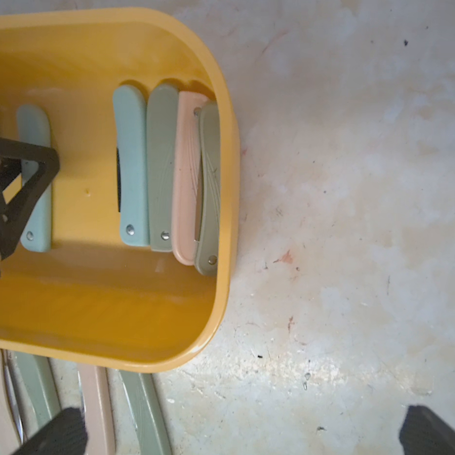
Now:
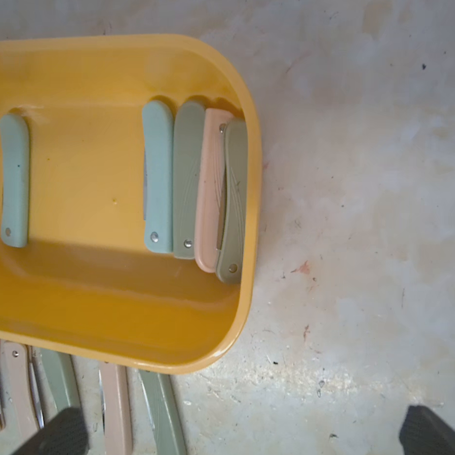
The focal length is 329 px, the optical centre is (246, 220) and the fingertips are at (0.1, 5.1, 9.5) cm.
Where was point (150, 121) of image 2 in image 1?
[122, 107]
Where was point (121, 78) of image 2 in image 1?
[89, 61]
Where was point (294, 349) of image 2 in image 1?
[279, 342]
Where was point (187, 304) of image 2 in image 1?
[167, 298]
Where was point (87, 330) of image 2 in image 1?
[62, 331]
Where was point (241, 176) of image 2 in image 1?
[216, 163]
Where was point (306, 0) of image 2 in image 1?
out of view
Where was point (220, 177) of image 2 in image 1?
[196, 165]
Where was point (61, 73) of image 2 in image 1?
[25, 56]
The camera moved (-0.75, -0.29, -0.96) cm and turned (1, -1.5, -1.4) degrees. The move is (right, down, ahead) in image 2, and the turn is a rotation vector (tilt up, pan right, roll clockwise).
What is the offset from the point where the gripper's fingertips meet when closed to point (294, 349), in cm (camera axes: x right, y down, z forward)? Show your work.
In image 1: (279, 342)
Lens distortion: small
Without the rotation = (279, 342) rotated by (-1, 1.5, 1.4) degrees = (285, 350)
Shift in x = 285 - 294 = -9 px, too small to triangulate
Estimated depth ≈ 22.9 cm
Right of the camera ≈ 3.3 cm
Down from the camera ≈ 8.4 cm
From the fingertips = (right, down, depth) - fingertips = (3.3, 8.4, 22.9) - (0.1, 5.1, 9.5) = (3.2, 3.3, 13.4) cm
Would closing now pinch that exact spot? no
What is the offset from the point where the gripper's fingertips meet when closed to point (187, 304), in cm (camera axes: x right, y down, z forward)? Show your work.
In image 1: (167, 298)
Lens distortion: small
Without the rotation = (167, 298) rotated by (-1, 1.5, 1.4) degrees = (174, 302)
Shift in x = 174 - 187 = -13 px
Pixels from centre = 174 - 246 = -72 px
Depth = (focal length · move right - pixels from centre · move ahead) / shift = (329 · (-0.75) - (-72) · (-0.96)) / (-13) = (-246.75 - 69.12) / (-13) = -315.87 / (-13) = 24.3 cm
Right of the camera ≈ -4.4 cm
Down from the camera ≈ 5.8 cm
From the fingertips = (right, down, depth) - fingertips = (-4.4, 5.8, 24.3) - (0.1, 5.1, 9.5) = (-4.5, 0.7, 14.8) cm
Would closing now pinch that exact spot? no
